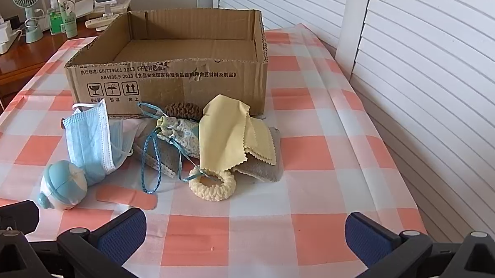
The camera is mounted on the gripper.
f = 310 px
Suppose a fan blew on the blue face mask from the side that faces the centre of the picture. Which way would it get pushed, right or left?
left
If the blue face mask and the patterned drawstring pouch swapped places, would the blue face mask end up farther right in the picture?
yes
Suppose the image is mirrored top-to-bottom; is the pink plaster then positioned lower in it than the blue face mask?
no
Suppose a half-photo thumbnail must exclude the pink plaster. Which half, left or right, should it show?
right
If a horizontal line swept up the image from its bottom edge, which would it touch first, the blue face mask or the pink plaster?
the pink plaster
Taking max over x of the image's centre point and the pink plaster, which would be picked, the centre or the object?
the centre
